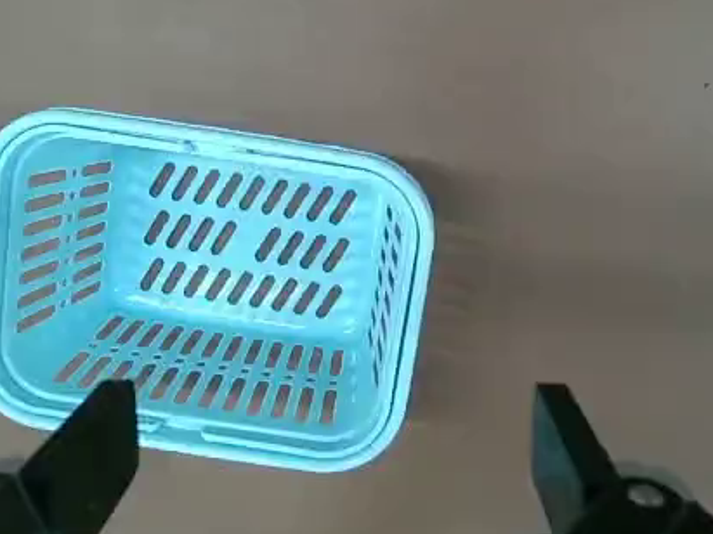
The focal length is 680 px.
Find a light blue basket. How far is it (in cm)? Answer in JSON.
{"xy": [235, 271], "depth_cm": 65.2}
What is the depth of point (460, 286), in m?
0.650
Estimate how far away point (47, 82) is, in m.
0.636
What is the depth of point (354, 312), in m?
0.653
